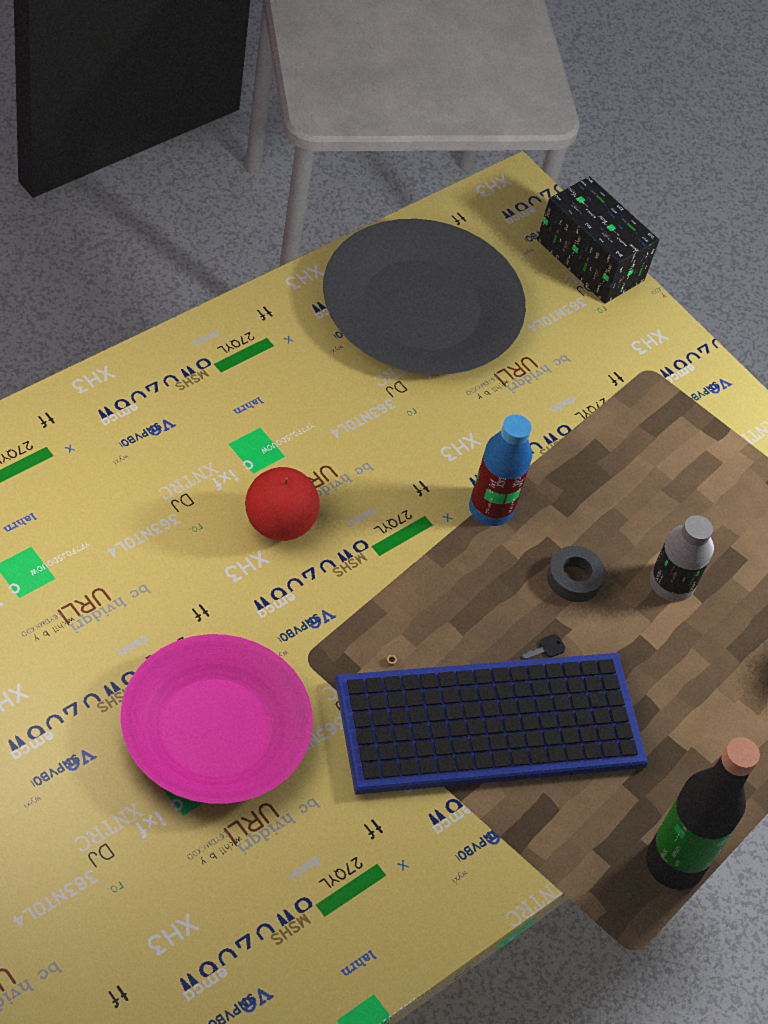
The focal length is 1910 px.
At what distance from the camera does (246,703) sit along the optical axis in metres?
1.912

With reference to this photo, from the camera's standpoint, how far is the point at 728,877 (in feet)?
8.706

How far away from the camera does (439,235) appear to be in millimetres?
2300

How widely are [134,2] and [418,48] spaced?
1.575ft

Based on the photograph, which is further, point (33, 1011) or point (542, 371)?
point (542, 371)

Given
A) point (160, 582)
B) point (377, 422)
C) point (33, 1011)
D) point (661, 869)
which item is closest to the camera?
point (33, 1011)

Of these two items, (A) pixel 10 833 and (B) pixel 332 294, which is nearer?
(A) pixel 10 833

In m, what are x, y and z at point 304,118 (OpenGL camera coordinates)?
(-0.114, 0.565, -2.739)

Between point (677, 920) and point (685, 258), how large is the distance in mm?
1240

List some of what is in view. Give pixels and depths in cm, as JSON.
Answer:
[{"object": "plate", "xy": [424, 296], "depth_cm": 225.7}, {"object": "key", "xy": [547, 647], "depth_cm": 200.0}]

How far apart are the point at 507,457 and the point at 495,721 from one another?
0.277 meters

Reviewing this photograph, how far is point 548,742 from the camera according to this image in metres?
1.919

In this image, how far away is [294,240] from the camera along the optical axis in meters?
2.897

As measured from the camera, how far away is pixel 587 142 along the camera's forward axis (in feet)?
11.358

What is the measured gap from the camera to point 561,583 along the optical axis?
6.659ft

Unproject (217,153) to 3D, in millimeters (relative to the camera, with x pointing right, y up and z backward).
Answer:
(-290, 624, -3318)

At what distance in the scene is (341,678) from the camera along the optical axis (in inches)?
76.06

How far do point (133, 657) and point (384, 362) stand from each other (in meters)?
0.471
